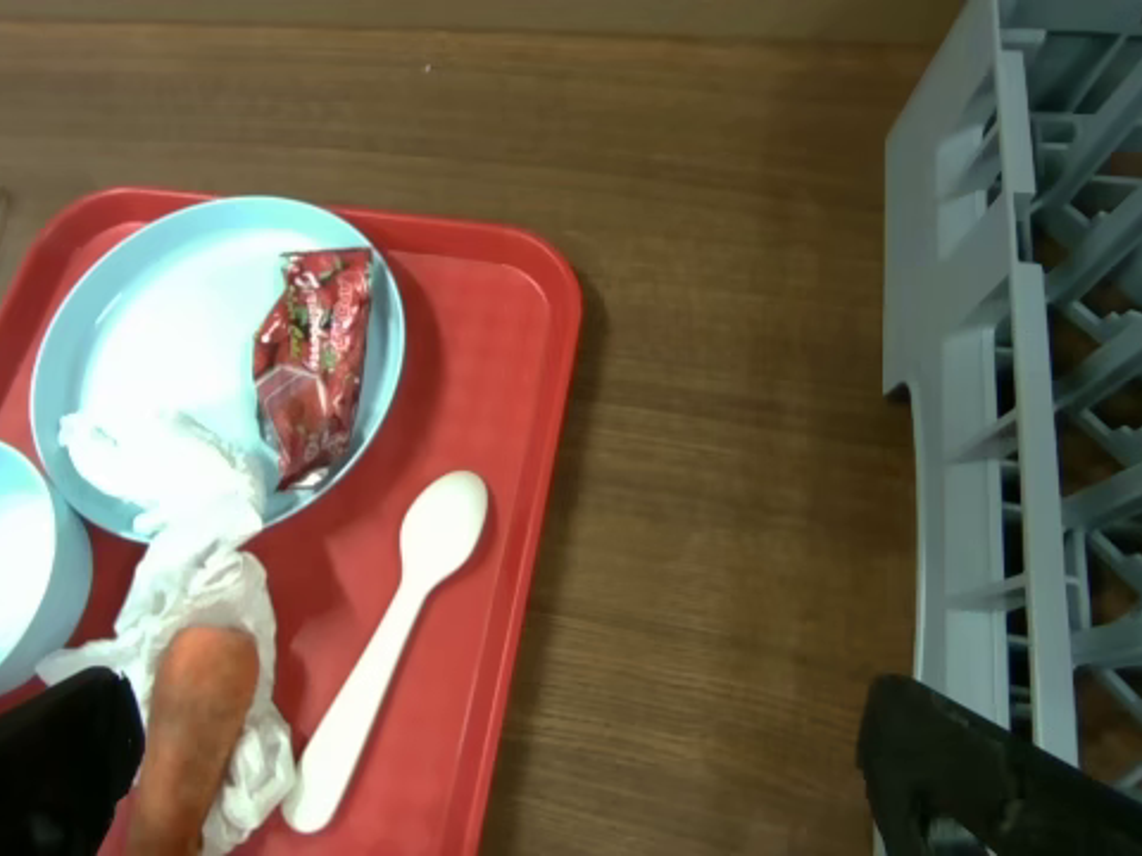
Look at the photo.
Would nudging the camera leftward bring the red wrapper closer to the middle of the view?
A) no
B) yes
Answer: B
Which vertical edge of the frame is not the closest one to the red wrapper, right or left?
A) right
B) left
Answer: A
To push the light blue plate seen at <165, 307> off the nearer of the photo's left and right edges, which side of it do I poke, left or right?
A) left
B) right
Answer: B
